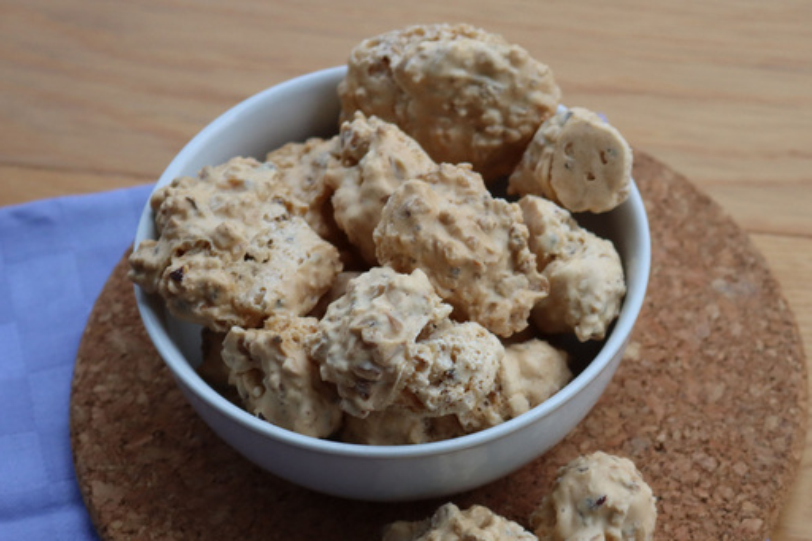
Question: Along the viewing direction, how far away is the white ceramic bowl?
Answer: Approximately 42.2 cm.

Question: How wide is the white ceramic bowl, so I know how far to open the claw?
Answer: Approximately 11.5 cm.

